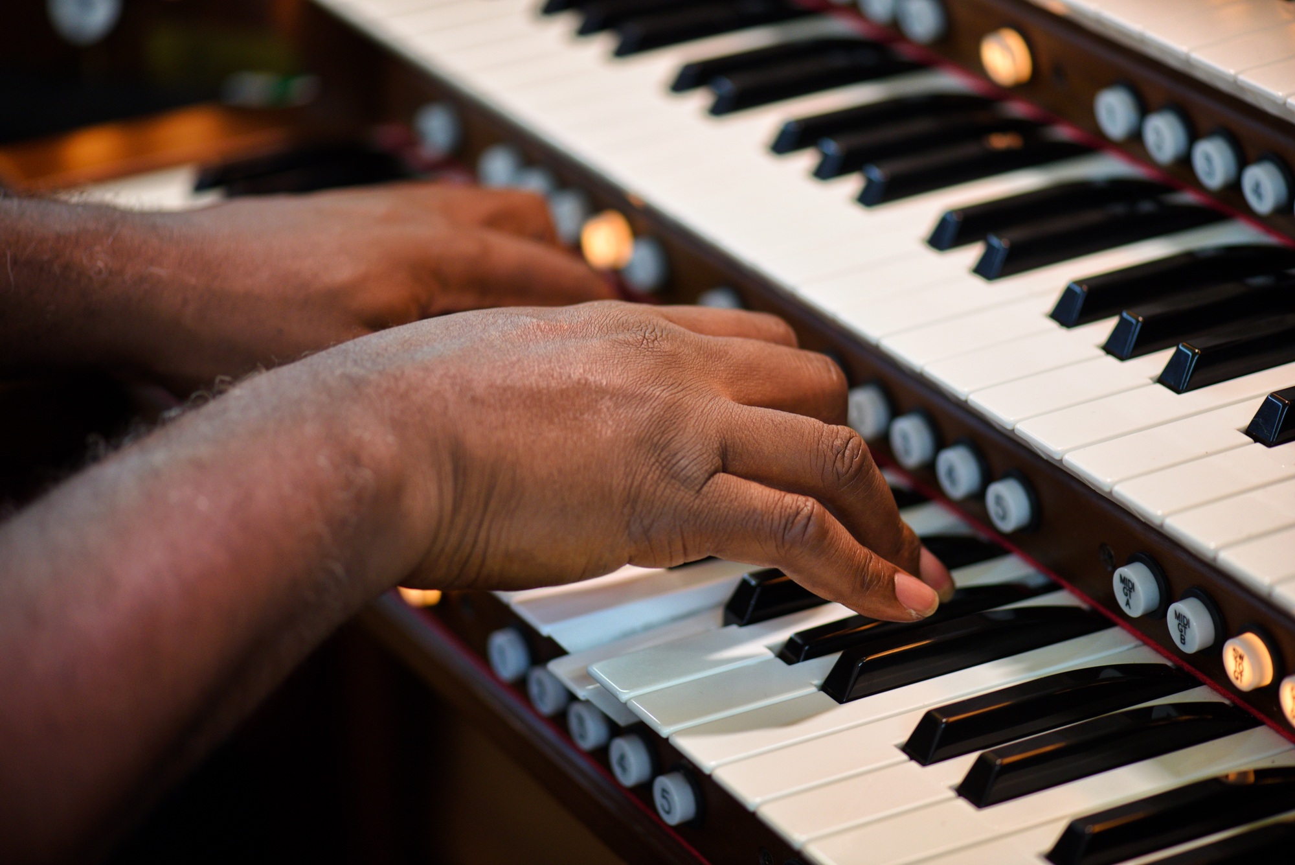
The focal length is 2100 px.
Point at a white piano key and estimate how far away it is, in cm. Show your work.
Location: (879, 706)
Edge pixels: (673, 745), (1132, 640)
Span in pixels = √((1132 − 673)² + (745 − 640)²) = 471 px
Real span ≈ 13.3 cm
Depth = focal length × real span ÷ span in pixels = 2100 × 13.3 ÷ 471 = 59.3 cm
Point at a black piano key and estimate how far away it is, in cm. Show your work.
Location: (1097, 749)
Edge pixels: (959, 785), (1244, 710)
Span in pixels = √((1244 − 959)² + (785 − 710)²) = 295 px
Real span ≈ 8.0 cm
Depth = focal length × real span ÷ span in pixels = 2100 × 8.0 ÷ 295 = 56.9 cm
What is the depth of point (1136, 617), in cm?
61.7
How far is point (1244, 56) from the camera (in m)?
0.673
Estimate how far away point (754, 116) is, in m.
0.816
